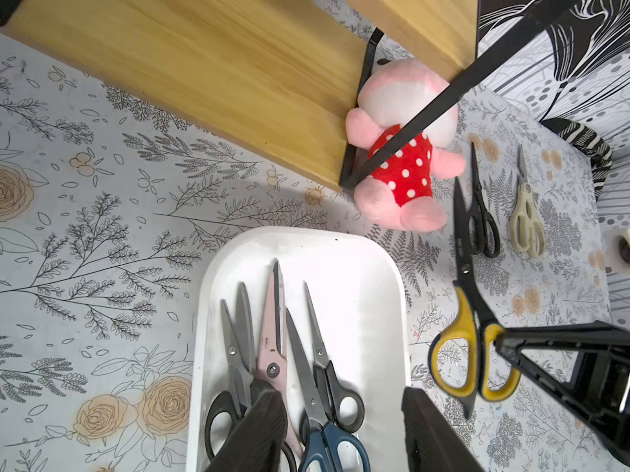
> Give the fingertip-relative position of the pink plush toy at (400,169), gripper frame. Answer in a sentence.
For the tool tip to get to the pink plush toy at (400,169), move it 6.1 cm right, 2.7 cm up and 21.6 cm forward.
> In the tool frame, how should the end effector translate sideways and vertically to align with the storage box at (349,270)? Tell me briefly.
The gripper should go 1.1 cm right and 6.0 cm down.
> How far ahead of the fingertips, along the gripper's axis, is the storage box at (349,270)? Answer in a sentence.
Depth-wise, along the approach, the storage box at (349,270) lies in front of the fingers by 17.7 cm.
